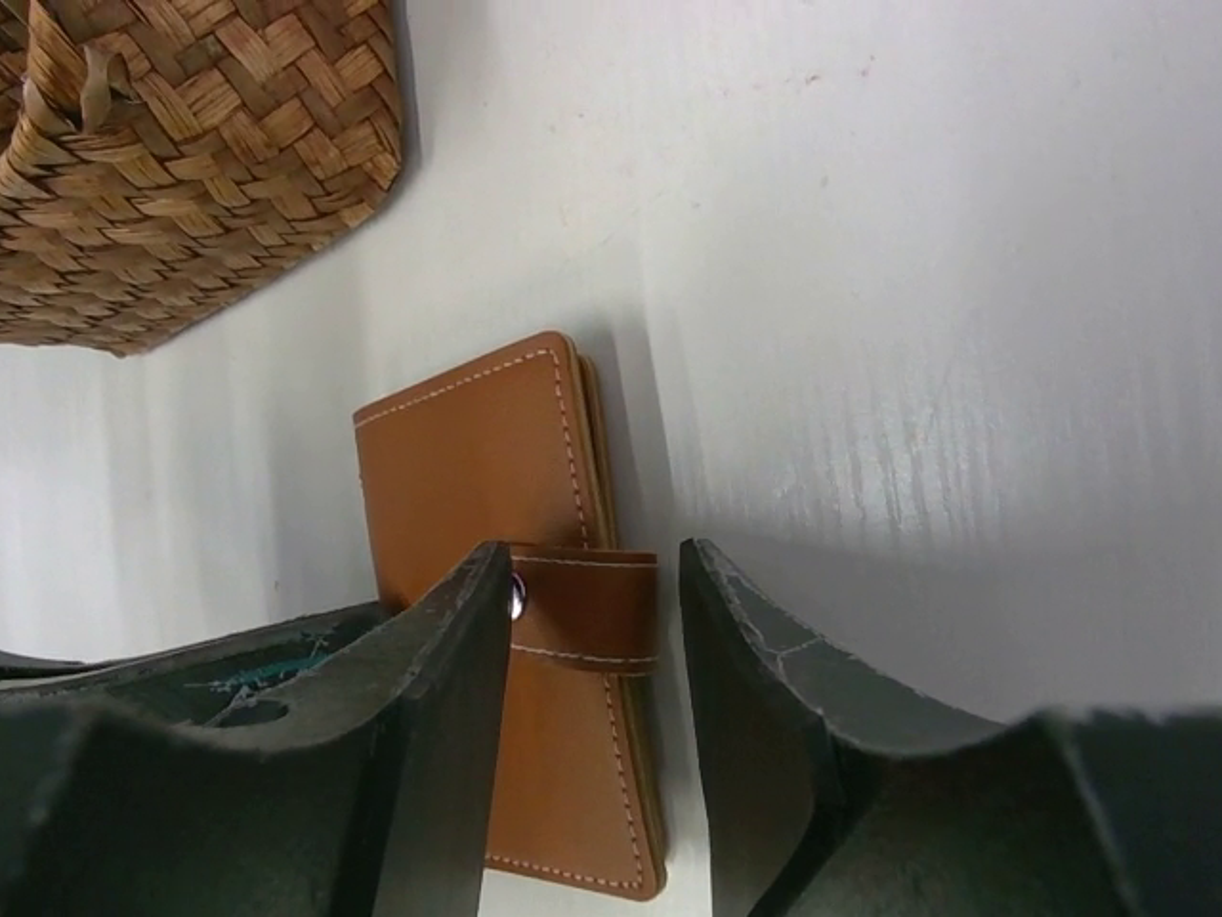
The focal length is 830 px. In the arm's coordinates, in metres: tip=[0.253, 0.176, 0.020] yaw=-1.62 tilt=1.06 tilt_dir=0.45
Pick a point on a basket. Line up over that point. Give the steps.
Basket: at (121, 151)
Going straight down, the gripper lands at: (594, 554)
Gap right in the picture: about -0.080 m
Gap up in the picture: about 0.077 m
Picture right, in the arm's axes = (cos(yaw), sin(yaw)) = (cos(-1.62), sin(-1.62)) = (-0.049, -0.999)
Picture up, in the arm's axes = (-sin(yaw), cos(yaw)) = (0.999, -0.049)
Move = gap right * picture right + gap up * picture up = -0.080 * (-0.049, -0.999) + 0.077 * (0.999, -0.049) = (0.081, 0.076) m
Target = tip + move = (0.253, 0.176) + (0.081, 0.076) = (0.334, 0.252) m
Length of the move = sqrt(0.081^2 + 0.076^2) = 0.111 m
Lined up already (within 0.02 m)? 0.111 >= 0.02, so no
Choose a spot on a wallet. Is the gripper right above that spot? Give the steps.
Wallet: at (480, 444)
Going straight down, the gripper lands at: (594, 554)
Gap right in the picture: about -0.032 m
Gap up in the picture: about 0.019 m
Picture right, in the arm's axes = (cos(yaw), sin(yaw)) = (cos(-1.62), sin(-1.62)) = (-0.049, -0.999)
Picture up, in the arm's axes = (-sin(yaw), cos(yaw)) = (0.999, -0.049)
Move = gap right * picture right + gap up * picture up = -0.032 * (-0.049, -0.999) + 0.019 * (0.999, -0.049) = (0.021, 0.031) m
Target = tip + move = (0.253, 0.176) + (0.021, 0.031) = (0.274, 0.207) m
Length of the move = sqrt(0.021^2 + 0.031^2) = 0.037 m
Lined up (within 0.02 m)? 0.037 >= 0.02, so no
